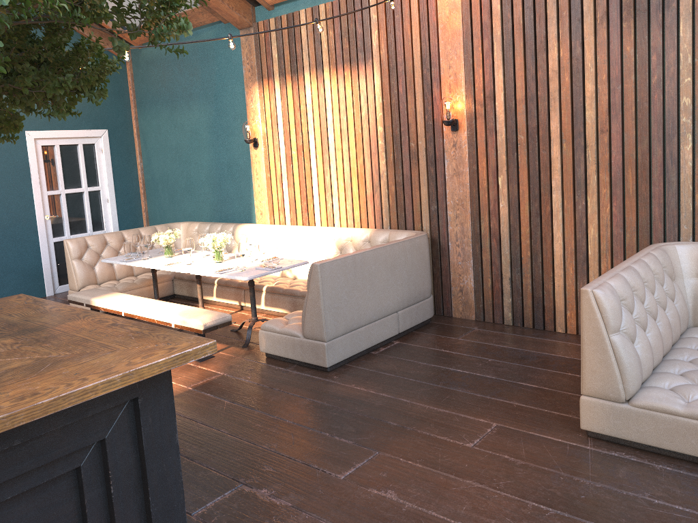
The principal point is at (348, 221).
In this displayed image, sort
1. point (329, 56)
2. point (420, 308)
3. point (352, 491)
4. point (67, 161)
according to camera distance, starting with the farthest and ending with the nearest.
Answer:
point (67, 161), point (329, 56), point (420, 308), point (352, 491)

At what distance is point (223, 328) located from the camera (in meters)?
6.02

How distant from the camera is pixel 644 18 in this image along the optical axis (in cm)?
445

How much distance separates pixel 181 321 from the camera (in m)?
5.01

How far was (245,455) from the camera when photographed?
3433 millimetres

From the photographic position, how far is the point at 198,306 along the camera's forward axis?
698cm

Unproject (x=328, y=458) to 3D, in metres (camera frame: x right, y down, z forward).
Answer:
(-0.11, 1.32, 3.33)

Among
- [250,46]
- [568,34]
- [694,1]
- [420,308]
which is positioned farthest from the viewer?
[250,46]

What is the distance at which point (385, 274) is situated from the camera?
5.13 meters

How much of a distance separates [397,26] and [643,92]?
7.72ft

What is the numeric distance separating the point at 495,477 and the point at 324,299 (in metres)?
1.91

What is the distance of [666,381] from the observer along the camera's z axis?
10.9 ft

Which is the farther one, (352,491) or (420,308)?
(420,308)

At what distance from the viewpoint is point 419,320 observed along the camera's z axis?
218 inches

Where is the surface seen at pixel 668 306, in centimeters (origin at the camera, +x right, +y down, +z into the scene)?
(208, 56, 394)

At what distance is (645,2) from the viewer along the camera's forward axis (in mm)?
4434

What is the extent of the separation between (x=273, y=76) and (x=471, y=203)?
2.89m

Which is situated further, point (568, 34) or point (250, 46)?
point (250, 46)

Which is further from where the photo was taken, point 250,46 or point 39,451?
point 250,46

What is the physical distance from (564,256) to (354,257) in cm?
181

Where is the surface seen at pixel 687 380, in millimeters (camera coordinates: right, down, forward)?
(1864, 879, 3322)

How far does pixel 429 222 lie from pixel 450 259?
0.42 m

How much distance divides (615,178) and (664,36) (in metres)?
1.09
